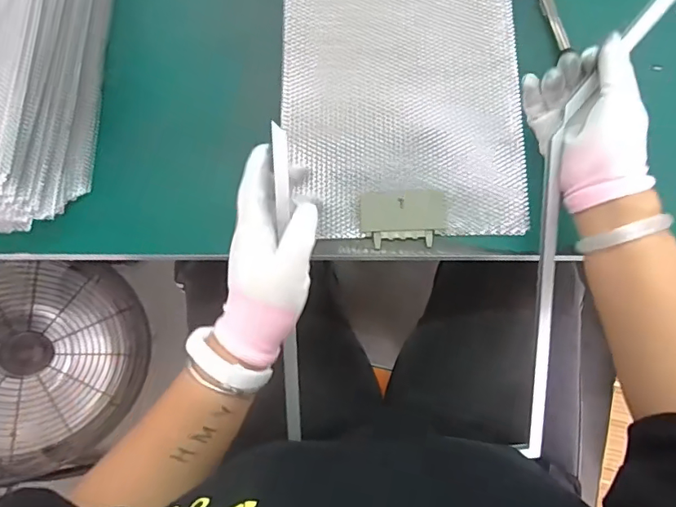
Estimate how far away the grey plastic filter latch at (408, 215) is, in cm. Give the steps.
Edge pixels: (358, 220), (447, 217)
True size ≈ 9.1 cm
Apparent size = √((447 − 358)² + (220 − 217)²) = 89 px
Focal length ≈ 480 px
Distance = focal length × true size ÷ apparent size = 480 × 9.1 ÷ 89 = 49.1 cm
